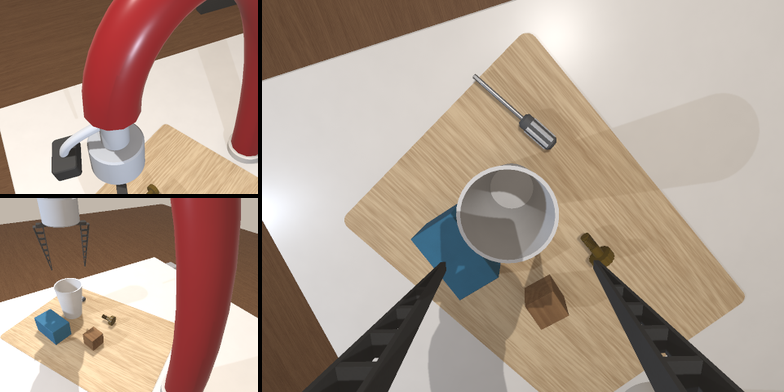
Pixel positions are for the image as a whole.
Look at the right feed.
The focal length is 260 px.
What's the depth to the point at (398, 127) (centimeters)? 29.1
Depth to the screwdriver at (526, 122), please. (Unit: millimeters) 272
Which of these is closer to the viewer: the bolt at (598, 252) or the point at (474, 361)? bolt at (598, 252)
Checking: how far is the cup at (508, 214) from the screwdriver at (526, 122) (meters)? 0.101
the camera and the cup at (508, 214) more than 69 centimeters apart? nope
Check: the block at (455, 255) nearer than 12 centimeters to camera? nope
